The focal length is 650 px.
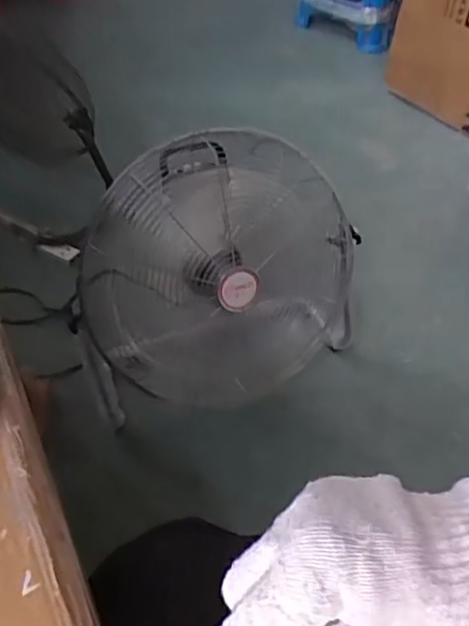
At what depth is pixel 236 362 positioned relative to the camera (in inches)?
49.82

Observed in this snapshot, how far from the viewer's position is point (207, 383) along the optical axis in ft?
4.01

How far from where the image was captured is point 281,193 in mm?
1132

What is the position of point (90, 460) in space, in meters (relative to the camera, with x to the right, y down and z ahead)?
(-0.254, 0.260, 1.148)

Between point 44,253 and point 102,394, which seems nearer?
point 102,394

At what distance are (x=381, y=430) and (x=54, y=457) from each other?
2.059ft

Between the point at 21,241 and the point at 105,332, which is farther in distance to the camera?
the point at 21,241

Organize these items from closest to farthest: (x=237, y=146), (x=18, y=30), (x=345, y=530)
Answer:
(x=345, y=530), (x=237, y=146), (x=18, y=30)

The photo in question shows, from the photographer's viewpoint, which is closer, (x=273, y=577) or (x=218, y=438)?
(x=273, y=577)

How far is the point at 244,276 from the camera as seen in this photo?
1068 millimetres

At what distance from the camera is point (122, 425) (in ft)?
3.91

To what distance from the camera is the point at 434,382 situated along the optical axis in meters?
1.35

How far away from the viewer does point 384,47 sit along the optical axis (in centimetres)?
206.9

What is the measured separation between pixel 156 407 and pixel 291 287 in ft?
1.17

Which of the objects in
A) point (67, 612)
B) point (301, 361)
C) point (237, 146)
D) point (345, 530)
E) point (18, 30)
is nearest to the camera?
point (345, 530)

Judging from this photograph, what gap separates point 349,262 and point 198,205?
0.938 feet

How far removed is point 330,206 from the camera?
45.90 inches

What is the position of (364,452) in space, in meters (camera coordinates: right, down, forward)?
(0.255, 0.274, 1.263)

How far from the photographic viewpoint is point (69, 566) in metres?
0.33

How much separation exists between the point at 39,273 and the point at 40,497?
1140mm

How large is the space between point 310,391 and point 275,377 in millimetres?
78

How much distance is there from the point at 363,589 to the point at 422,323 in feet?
4.25

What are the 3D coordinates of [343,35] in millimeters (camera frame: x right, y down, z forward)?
(342, -871, 2089)
